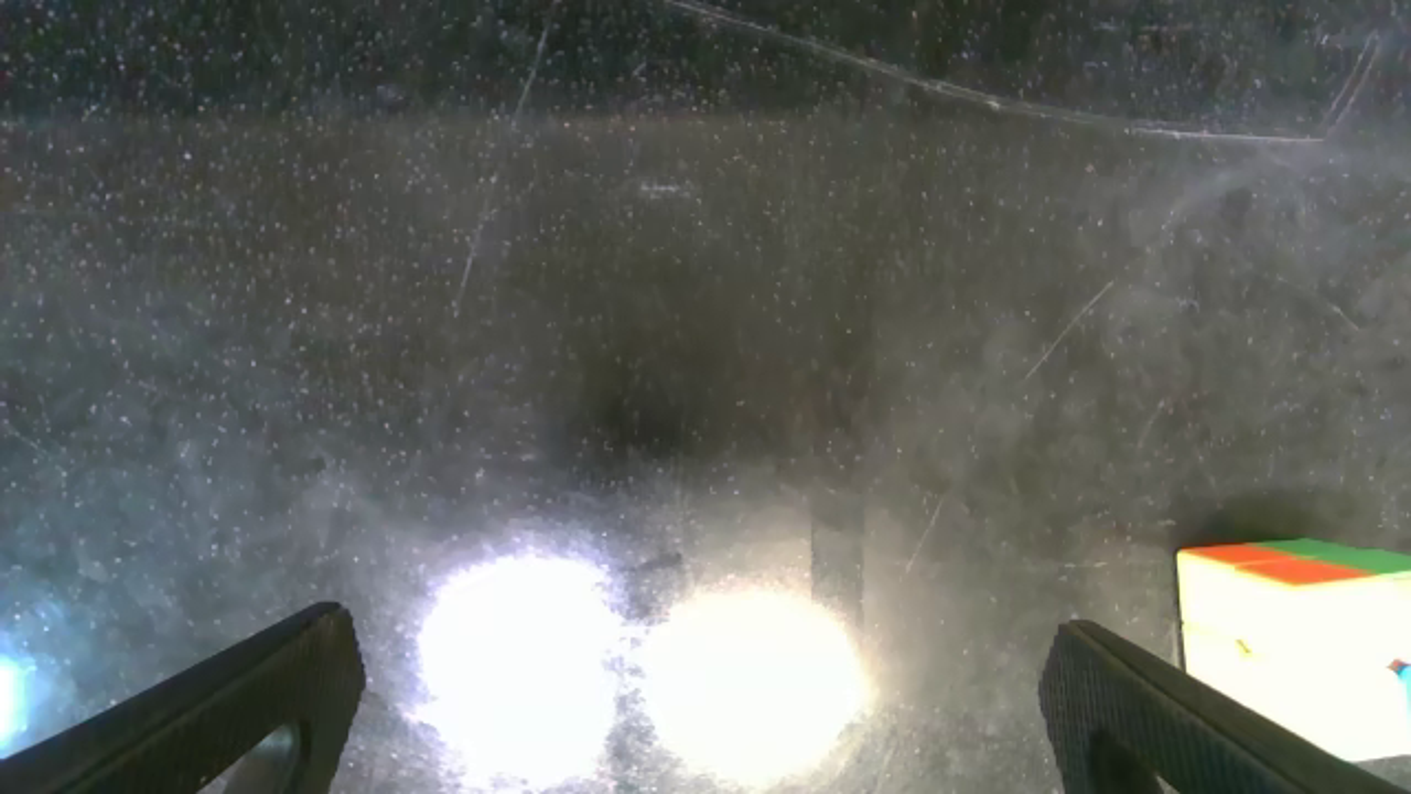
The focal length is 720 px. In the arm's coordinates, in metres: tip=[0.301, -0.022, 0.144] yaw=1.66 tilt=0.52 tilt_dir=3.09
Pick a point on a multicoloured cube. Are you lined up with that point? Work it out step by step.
Multicoloured cube: pixel (1301, 636)
Going straight down, the gripper lands at: (672, 505)
Gap right in the image ≈ 0.177 m
Gap up in the image ≈ -0.030 m
Image right, in the arm's axes = (cos(yaw), sin(yaw)) = (cos(1.66), sin(1.66)) = (-0.089, 0.996)
Image up, in the arm's axes = (-sin(yaw), cos(yaw)) = (-0.996, -0.089)
Move = gap right * image right + gap up * image up = 0.177 * (-0.089, 0.996) + (-0.030) * (-0.996, -0.089) = (0.014, 0.179) m
New position = tip + move = (0.301, -0.022) + (0.014, 0.179) = (0.315, 0.157) m
Distance to move = sqrt(0.014^2 + 0.179^2) = 0.180 m
Lined up (within 0.02 m)? 0.180 >= 0.02, so no
